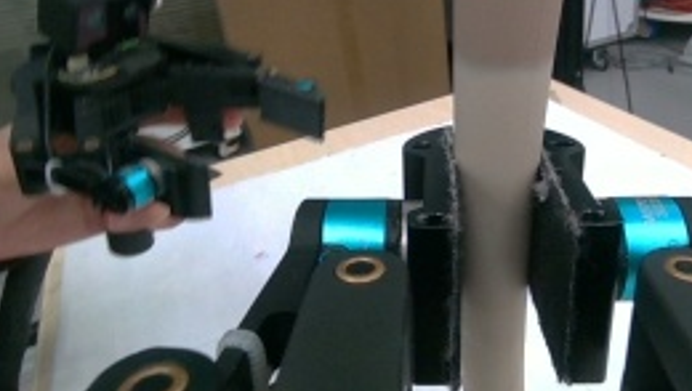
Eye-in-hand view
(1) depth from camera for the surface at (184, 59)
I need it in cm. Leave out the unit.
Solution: 29.8
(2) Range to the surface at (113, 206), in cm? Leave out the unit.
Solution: 22.6
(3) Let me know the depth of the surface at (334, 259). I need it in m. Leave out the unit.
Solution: 0.071
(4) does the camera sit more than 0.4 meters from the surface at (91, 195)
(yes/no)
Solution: no
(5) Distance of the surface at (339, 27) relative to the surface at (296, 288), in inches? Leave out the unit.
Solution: 71.8
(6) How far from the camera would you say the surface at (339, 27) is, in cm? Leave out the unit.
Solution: 181.7
